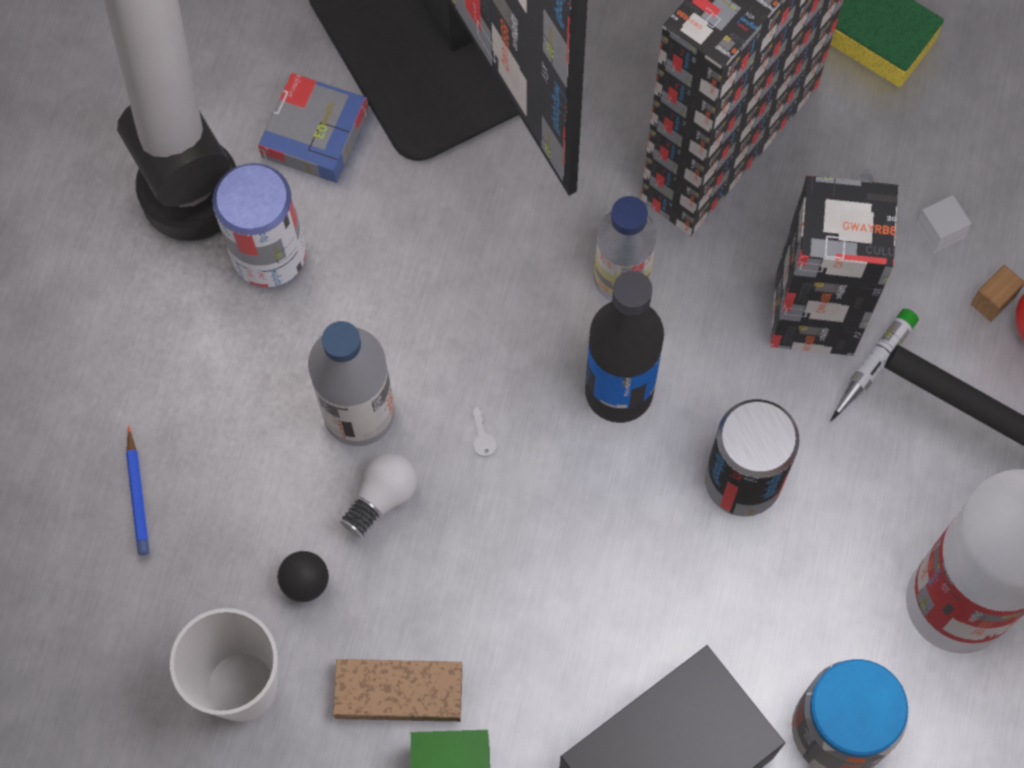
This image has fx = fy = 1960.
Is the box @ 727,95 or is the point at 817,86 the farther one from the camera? The point at 817,86
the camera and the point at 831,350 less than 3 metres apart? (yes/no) Yes
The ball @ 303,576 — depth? 1.61 metres
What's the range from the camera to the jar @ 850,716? 1.50 metres
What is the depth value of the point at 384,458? 1.64 metres
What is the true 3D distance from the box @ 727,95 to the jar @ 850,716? 0.49 metres
